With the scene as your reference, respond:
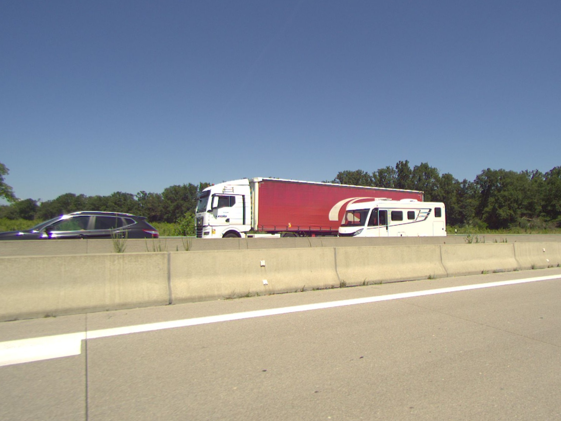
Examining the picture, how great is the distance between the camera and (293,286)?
7185 millimetres

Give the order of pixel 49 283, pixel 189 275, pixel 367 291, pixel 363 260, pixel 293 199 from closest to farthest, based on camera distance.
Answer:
pixel 49 283 < pixel 189 275 < pixel 367 291 < pixel 363 260 < pixel 293 199

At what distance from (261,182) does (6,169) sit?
1801 inches

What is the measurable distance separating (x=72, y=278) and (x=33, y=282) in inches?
18.3

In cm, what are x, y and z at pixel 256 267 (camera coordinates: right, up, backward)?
(-46, -106, -704)

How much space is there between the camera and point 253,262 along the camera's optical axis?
7.02m

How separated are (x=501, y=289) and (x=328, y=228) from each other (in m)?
16.3

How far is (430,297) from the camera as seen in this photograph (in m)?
6.57

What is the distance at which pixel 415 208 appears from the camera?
21208mm

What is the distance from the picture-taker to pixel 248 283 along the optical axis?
22.6 ft

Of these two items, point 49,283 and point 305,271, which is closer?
point 49,283

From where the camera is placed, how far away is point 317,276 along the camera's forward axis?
7.56 m

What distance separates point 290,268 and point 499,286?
4.65 m

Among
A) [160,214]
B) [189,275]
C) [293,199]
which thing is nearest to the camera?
[189,275]

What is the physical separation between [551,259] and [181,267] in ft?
40.7

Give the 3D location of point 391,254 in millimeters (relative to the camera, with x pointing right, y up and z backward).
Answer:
(2716, -1036, -8745)

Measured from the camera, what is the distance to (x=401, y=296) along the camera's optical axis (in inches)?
262

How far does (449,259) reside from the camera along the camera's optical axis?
971cm

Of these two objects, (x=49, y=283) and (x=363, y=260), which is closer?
(x=49, y=283)

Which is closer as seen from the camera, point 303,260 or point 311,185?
point 303,260

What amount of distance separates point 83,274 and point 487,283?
812 centimetres

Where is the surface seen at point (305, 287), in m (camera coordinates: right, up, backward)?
(0.51, -1.49, -7.26)

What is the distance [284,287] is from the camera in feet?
23.1
